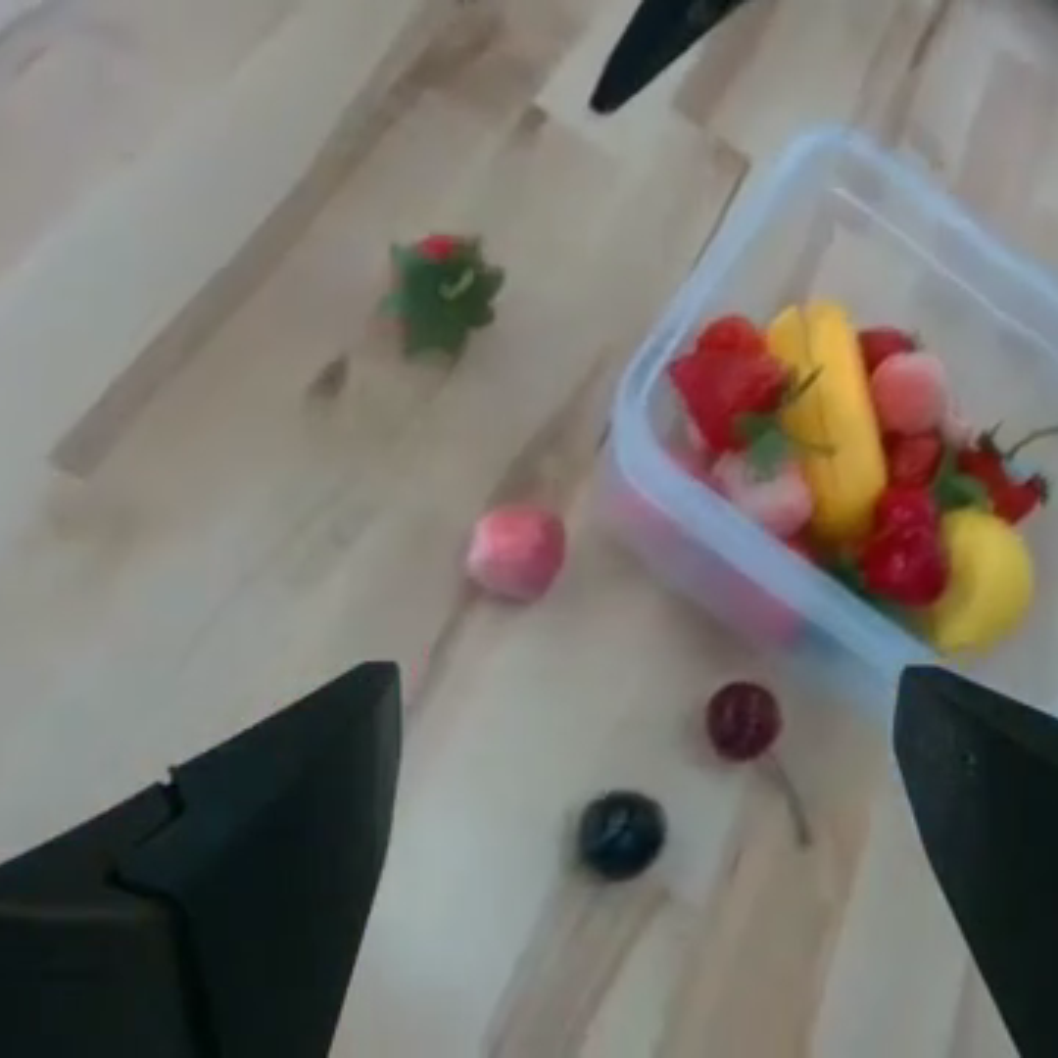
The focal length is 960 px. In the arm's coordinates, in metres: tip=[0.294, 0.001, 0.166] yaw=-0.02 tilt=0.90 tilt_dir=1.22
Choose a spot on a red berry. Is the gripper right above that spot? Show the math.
Red berry: at (745, 709)
Going straight down, the gripper lands at: (373, 891)
Gap right in the image ≈ 0.098 m
Gap up in the image ≈ 0.052 m
Image right, in the arm's axes = (cos(yaw), sin(yaw)) = (cos(-0.02), sin(-0.02)) = (1.000, -0.020)
Image up, in the arm's axes = (-sin(yaw), cos(yaw)) = (0.020, 1.000)
Move = gap right × image right + gap up × image up = 0.098 × (1.000, -0.020) + 0.052 × (0.020, 1.000) = (0.099, 0.050) m
New position = tip + move = (0.294, 0.001) + (0.099, 0.050) = (0.393, 0.051) m
Length of the move = √(0.099² + 0.050²) = 0.111 m
Lined up (within 0.02 m)? 0.111 ≥ 0.02, so no
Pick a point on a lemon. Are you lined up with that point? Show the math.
Lemon: at (980, 612)
Going straight down, the gripper lands at: (373, 891)
Gap right in the image ≈ 0.172 m
Gap up in the image ≈ 0.084 m
Image right, in the arm's axes = (cos(yaw), sin(yaw)) = (cos(-0.02), sin(-0.02)) = (1.000, -0.020)
Image up, in the arm's axes = (-sin(yaw), cos(yaw)) = (0.020, 1.000)
Move = gap right × image right + gap up × image up = 0.172 × (1.000, -0.020) + 0.084 × (0.020, 1.000) = (0.174, 0.081) m
New position = tip + move = (0.294, 0.001) + (0.174, 0.081) = (0.468, 0.082) m
Length of the move = √(0.174² + 0.081²) = 0.192 m
Lined up (within 0.02 m)? 0.192 ≥ 0.02, so no
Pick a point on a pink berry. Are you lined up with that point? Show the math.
Pink berry: at (515, 553)
Going straight down, the gripper lands at: (373, 891)
Gap right in the image ≈ 0.026 m
Gap up in the image ≈ 0.089 m
Image right, in the arm's axes = (cos(yaw), sin(yaw)) = (cos(-0.02), sin(-0.02)) = (1.000, -0.020)
Image up, in the arm's axes = (-sin(yaw), cos(yaw)) = (0.020, 1.000)
Move = gap right × image right + gap up × image up = 0.026 × (1.000, -0.020) + 0.089 × (0.020, 1.000) = (0.028, 0.088) m
New position = tip + move = (0.294, 0.001) + (0.028, 0.088) = (0.322, 0.089) m
Length of the move = √(0.028² + 0.088²) = 0.092 m
Lined up (within 0.02 m)? 0.092 ≥ 0.02, so no
